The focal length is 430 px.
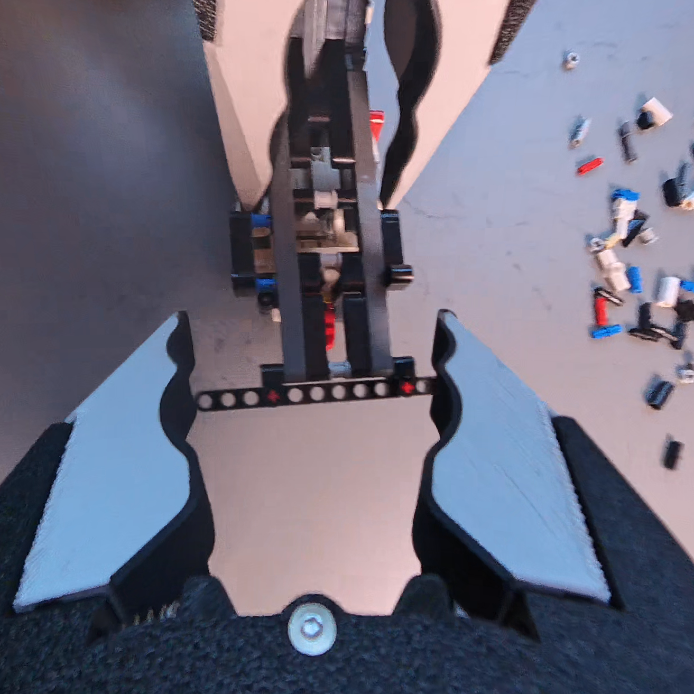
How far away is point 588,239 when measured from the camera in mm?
261

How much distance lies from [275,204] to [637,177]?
0.241 metres

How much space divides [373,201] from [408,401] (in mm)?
106

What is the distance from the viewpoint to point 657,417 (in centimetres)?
25.1

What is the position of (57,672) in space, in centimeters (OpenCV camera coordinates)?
(-3.3, 3.7, 4.5)

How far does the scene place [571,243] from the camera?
25.8 centimetres

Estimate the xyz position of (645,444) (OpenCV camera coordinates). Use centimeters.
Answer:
(16.2, 5.4, 24.6)

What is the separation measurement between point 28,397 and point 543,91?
33.2 cm

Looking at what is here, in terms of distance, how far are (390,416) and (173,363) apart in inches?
5.47

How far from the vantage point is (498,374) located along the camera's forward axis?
10.6 cm

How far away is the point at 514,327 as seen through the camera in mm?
243

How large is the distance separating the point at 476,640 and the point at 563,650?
0.012 metres

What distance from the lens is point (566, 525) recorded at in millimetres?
70

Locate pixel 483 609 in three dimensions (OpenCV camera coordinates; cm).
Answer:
(2.1, 4.1, 6.8)

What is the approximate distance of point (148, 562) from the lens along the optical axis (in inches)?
2.39

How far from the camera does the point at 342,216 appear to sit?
16.3 cm

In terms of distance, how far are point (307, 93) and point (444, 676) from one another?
177 mm

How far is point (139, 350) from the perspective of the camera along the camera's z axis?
0.107m
